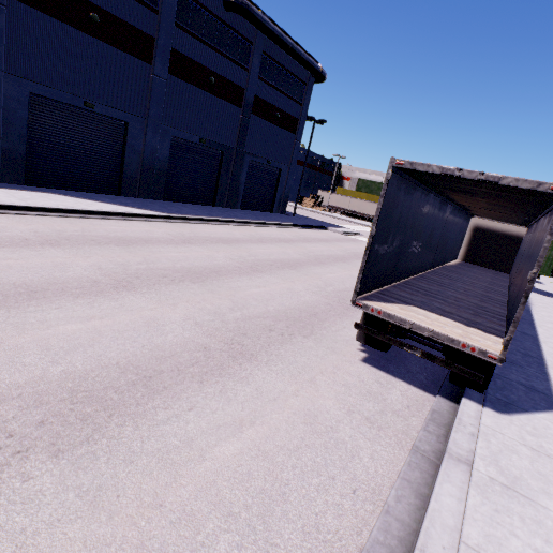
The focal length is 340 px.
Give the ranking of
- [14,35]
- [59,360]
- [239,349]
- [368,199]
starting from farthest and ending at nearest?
1. [368,199]
2. [14,35]
3. [239,349]
4. [59,360]

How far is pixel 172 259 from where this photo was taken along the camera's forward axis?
453 inches

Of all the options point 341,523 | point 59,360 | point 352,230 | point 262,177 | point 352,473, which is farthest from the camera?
point 352,230

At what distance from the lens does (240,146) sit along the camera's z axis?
1104 inches

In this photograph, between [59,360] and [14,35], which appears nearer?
[59,360]

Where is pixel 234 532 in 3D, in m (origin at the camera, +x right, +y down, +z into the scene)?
(-0.38, 2.36, 3.27)

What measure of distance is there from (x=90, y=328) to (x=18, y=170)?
1573 centimetres

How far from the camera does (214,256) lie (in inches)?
518

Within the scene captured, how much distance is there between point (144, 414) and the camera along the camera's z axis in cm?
451

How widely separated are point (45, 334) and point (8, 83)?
16341mm

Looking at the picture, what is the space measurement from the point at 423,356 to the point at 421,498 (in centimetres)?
263

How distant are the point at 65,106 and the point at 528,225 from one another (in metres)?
23.2

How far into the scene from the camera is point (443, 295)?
8.81 metres

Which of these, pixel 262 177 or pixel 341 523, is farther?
pixel 262 177

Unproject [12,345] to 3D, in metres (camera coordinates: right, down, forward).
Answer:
(-3.88, 1.01, 5.36)

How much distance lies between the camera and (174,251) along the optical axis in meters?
12.6

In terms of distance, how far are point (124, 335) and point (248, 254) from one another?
29.1ft

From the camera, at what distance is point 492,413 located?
5664 mm

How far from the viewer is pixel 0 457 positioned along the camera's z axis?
3.59 meters

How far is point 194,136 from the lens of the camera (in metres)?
24.6

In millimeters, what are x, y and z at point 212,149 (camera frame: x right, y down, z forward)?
(-4869, -9908, 26745)

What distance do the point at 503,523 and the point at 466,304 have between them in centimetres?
563

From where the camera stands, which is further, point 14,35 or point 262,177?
point 262,177
